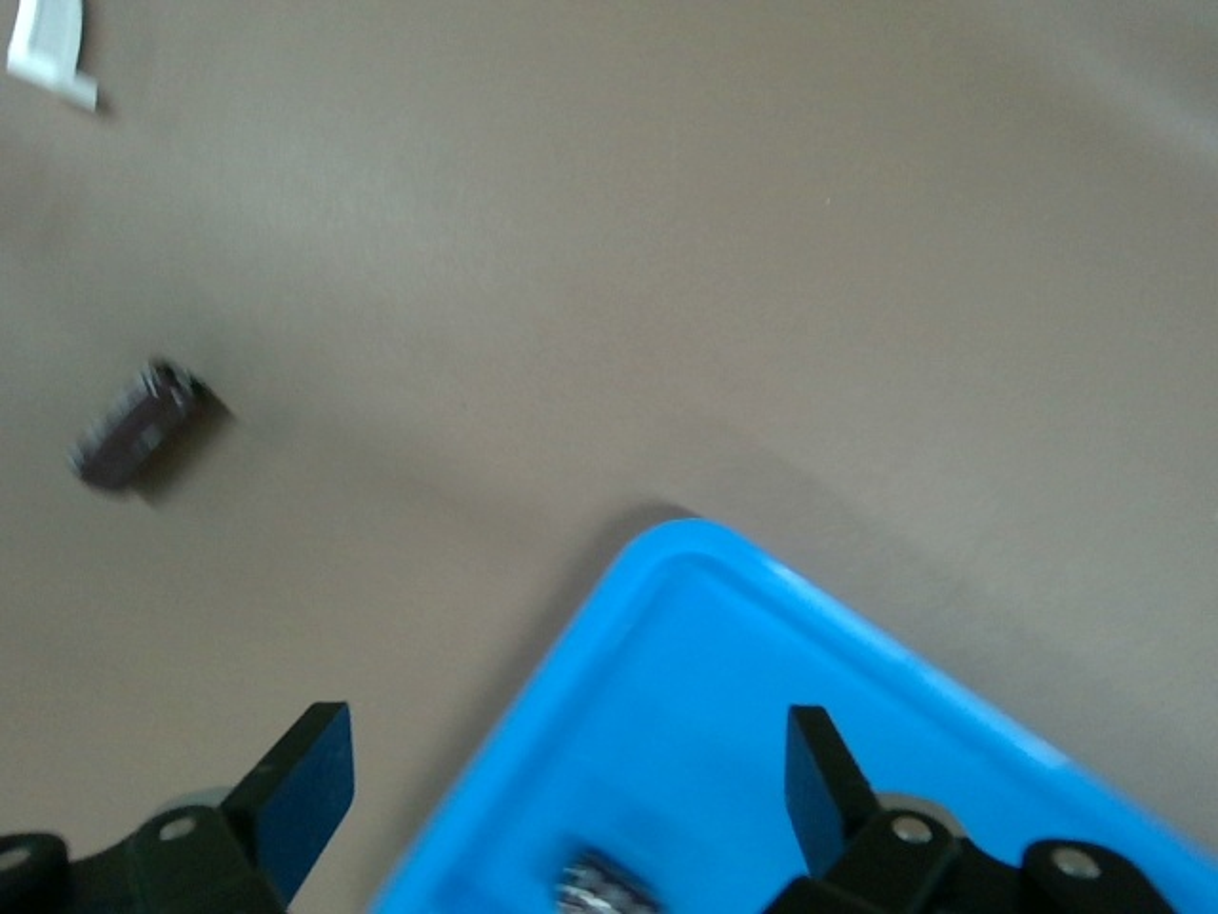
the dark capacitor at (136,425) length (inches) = 2.6
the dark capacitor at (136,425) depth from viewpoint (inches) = 12.9
